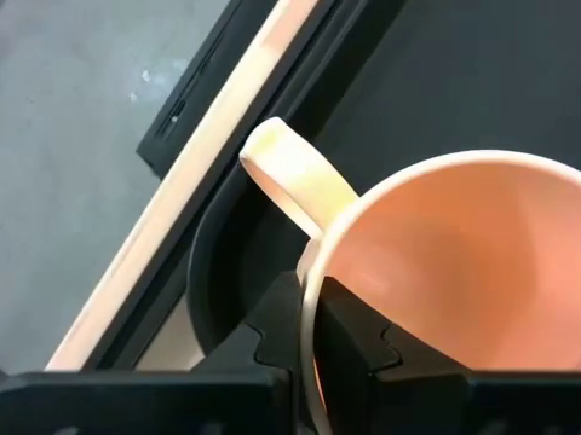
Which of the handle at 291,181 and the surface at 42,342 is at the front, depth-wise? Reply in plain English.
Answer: Going with the handle at 291,181.
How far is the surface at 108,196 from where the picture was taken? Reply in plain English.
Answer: Roughly 114.1 cm from the viewpoint.
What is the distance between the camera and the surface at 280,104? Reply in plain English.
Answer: It's roughly 28.0 cm from the lens.
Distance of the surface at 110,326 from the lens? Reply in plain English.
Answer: The depth is 29.8 cm.
